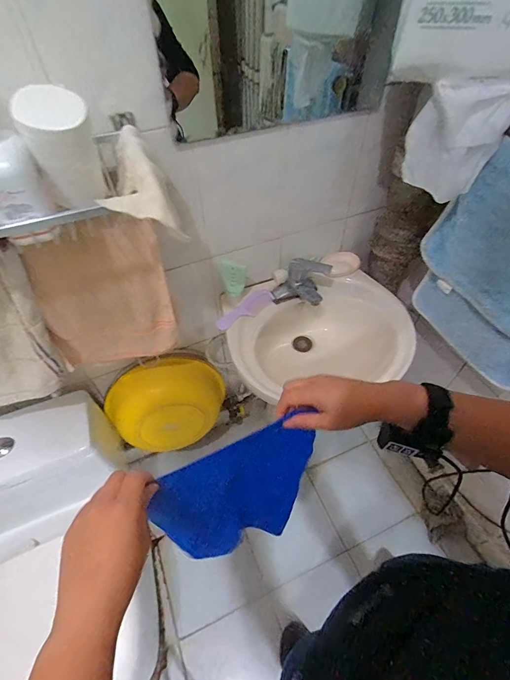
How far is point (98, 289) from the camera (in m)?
0.658
